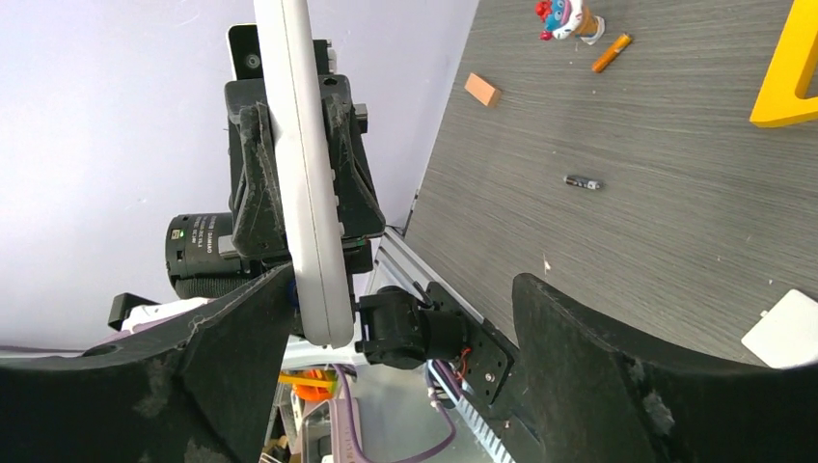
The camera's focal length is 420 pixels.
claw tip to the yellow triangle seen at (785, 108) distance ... 298 millimeters
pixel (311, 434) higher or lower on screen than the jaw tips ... lower
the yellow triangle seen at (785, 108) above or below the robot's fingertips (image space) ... above
